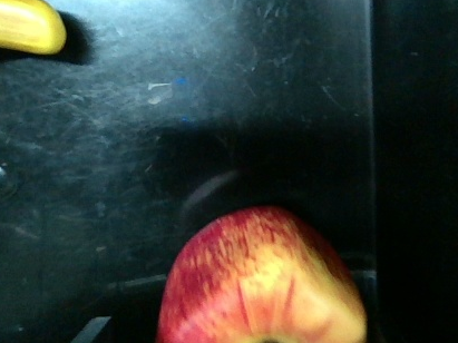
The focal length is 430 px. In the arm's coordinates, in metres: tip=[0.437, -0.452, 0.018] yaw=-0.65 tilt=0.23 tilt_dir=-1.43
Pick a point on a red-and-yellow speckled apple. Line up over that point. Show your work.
Red-and-yellow speckled apple: pixel (261, 341)
Going straight down, the gripper lands at: (246, 325)
Error right in the picture ≈ 0.001 m
Error up in the picture ≈ 0.018 m (as if seen from straight overhead; perspective puts the point's pixel below the landing spot)
Picture right, in the arm's axes = (cos(yaw), sin(yaw)) = (cos(-0.65), sin(-0.65)) = (0.796, -0.605)
Picture up, in the arm's axes = (-sin(yaw), cos(yaw)) = (0.605, 0.796)
Move = error right × picture right + error up × picture up = 0.001 × (0.796, -0.605) + 0.018 × (0.605, 0.796) = (0.012, 0.014) m
New position = tip + move = (0.437, -0.452) + (0.012, 0.014) = (0.449, -0.438) m
Distance to move = √(0.012² + 0.014²) = 0.018 m
Already lined up (within 0.02 m)? 0.018 < 0.02, so yes
